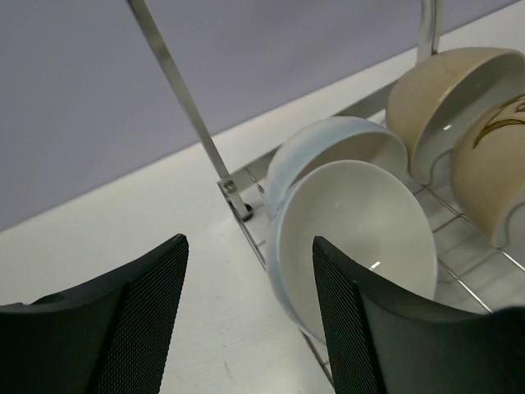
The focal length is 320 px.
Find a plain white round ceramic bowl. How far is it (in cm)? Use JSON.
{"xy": [334, 139], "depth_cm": 21.2}
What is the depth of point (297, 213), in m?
0.21
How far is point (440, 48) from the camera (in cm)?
46.3
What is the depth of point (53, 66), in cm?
35.0
